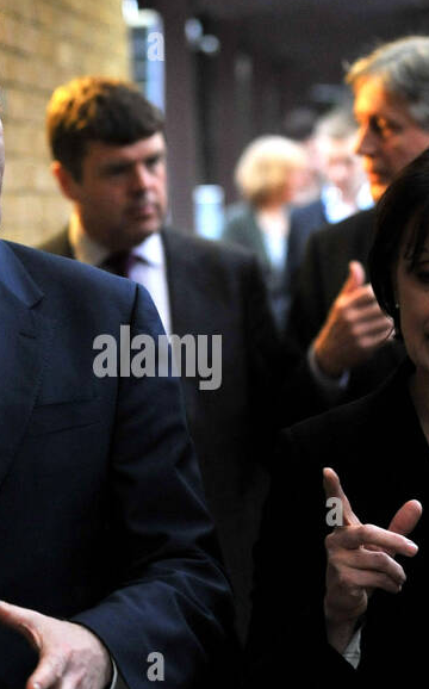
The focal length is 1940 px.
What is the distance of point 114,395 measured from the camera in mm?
2200

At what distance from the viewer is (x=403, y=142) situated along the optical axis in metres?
3.52

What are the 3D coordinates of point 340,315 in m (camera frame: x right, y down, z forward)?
(0.21, -0.05, 3.25)

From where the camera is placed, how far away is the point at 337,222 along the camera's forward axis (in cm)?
385

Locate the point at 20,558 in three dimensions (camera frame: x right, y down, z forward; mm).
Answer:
(-210, 232, 2089)

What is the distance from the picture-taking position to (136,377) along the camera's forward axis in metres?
2.21

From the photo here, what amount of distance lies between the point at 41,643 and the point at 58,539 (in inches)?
8.6

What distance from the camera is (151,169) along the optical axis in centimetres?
381

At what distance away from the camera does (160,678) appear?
2.03 m

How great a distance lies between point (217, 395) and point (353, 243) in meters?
0.39

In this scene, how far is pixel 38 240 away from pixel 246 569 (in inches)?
111

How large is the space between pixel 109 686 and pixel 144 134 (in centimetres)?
195

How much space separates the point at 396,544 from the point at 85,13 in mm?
5677

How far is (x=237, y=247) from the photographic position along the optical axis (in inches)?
155

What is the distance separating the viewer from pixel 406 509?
205 cm

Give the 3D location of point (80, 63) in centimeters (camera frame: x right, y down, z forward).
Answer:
(-51, -106, 734)

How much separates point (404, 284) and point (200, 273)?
64.2 inches

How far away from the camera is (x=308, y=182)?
1193 cm
